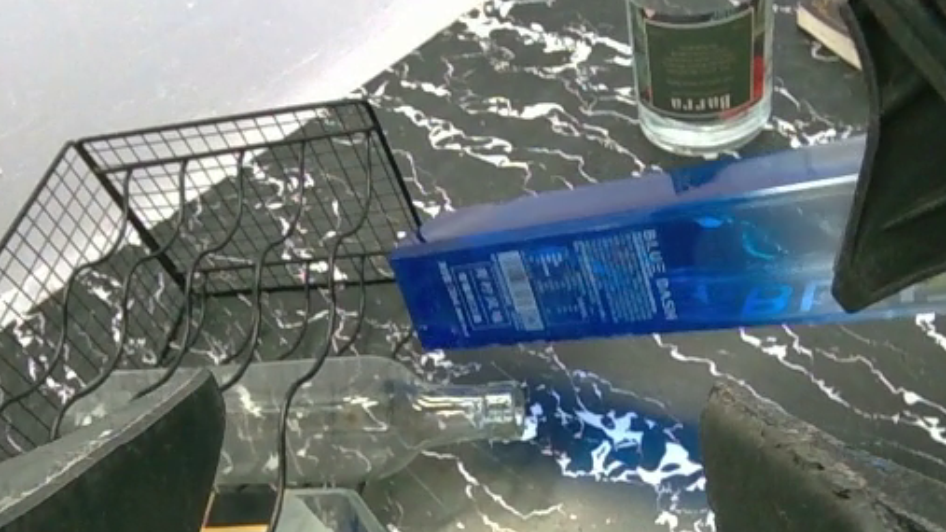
Operator: For avoiding the wine bottle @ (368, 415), which lateral direction is correct for the gripper?
Robot: Right
Operator: would the gripper's fingertips end up beyond the wine bottle after going 7 centimeters forward?
Robot: No
